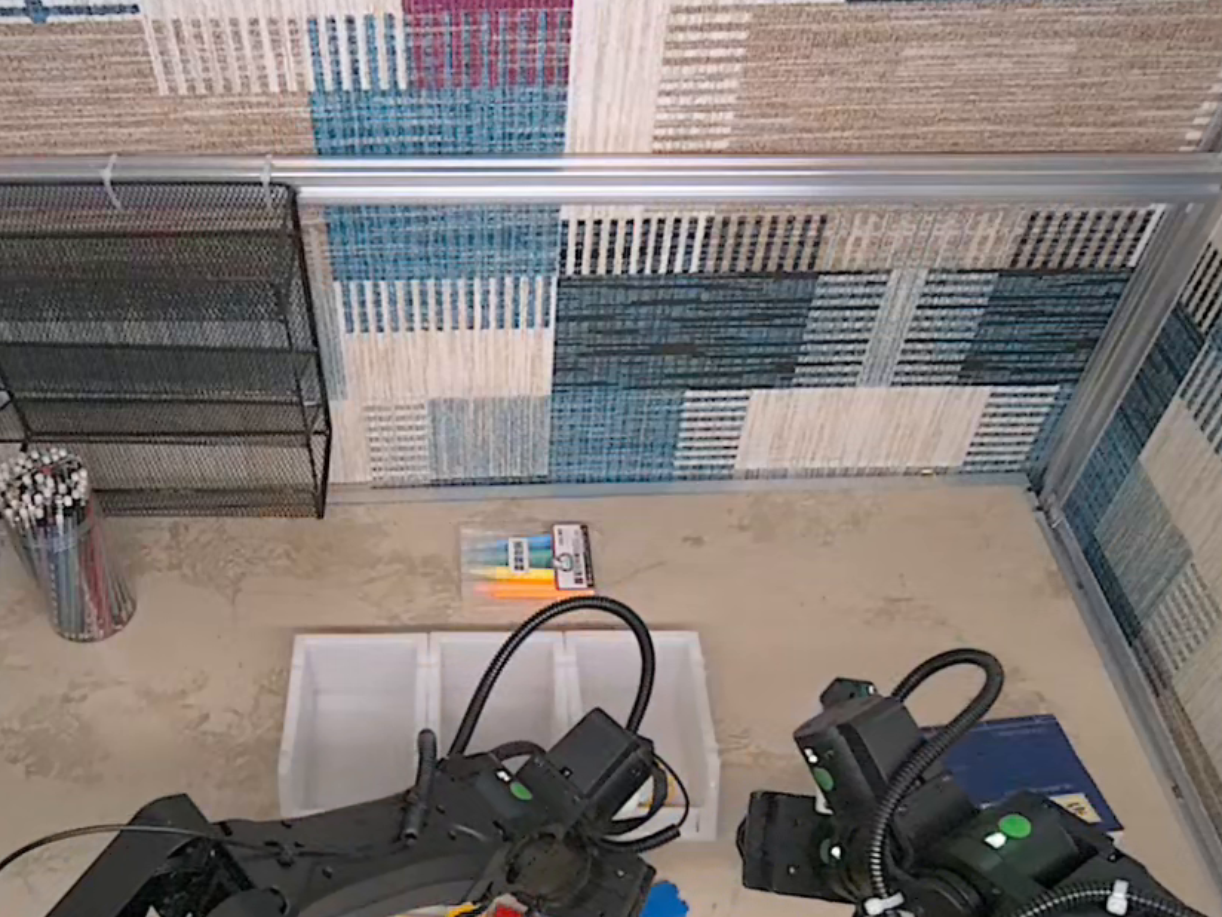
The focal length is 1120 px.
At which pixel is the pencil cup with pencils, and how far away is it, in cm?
(45, 490), 97.6 cm
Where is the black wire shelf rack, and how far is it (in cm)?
(156, 340), 111.2 cm
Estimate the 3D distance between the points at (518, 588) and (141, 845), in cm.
65.9
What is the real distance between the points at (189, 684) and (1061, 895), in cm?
77.4
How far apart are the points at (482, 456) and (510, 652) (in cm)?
49.0
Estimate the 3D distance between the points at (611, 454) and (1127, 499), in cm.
52.5
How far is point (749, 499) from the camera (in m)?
1.222
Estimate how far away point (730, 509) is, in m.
1.209
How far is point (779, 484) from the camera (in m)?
1.263
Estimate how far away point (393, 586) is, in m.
1.149
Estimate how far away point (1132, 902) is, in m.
0.529
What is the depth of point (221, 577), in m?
1.163
